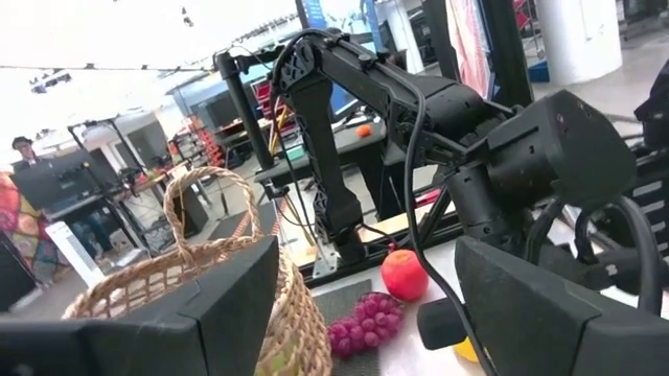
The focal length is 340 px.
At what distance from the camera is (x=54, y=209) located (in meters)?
3.299

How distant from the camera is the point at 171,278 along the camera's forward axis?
17.58 inches

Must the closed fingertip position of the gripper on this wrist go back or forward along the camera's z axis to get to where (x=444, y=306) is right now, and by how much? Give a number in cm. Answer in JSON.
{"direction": "forward", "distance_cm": 17.3}

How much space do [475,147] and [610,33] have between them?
4.375 metres

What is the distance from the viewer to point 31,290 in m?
4.075

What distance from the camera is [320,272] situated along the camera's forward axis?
26.37 inches

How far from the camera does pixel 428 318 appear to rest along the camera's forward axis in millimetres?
280

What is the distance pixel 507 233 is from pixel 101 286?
0.448 m

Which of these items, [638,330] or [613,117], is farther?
[613,117]

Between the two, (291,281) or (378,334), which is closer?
(291,281)

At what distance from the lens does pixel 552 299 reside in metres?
0.065

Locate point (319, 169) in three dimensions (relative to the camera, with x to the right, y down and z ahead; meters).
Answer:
(-0.030, -0.035, 0.553)

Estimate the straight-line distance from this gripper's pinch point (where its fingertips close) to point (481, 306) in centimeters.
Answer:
3.7

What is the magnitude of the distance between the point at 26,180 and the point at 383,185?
377.9 cm

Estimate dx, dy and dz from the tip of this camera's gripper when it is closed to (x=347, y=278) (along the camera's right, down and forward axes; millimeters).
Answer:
(9, 146, 533)

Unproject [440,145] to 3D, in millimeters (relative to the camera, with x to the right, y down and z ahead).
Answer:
(84, -37, 276)

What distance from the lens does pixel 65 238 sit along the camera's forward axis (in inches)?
124.50

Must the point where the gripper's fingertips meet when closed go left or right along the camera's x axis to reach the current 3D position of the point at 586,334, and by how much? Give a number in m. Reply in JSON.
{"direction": "right", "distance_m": 0.032}

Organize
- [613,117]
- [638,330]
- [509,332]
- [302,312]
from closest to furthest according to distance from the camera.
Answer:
[638,330] → [509,332] → [302,312] → [613,117]

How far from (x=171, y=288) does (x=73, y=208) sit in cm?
370.1

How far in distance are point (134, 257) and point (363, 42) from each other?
358.9 centimetres

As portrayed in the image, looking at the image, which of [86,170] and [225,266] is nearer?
[225,266]

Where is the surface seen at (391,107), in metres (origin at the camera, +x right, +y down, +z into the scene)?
(0.050, -0.077, 0.311)

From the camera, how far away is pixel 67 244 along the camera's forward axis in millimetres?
3172

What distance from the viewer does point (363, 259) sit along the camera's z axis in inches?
25.81

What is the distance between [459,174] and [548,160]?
0.239ft

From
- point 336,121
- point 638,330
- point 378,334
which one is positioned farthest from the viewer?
point 336,121
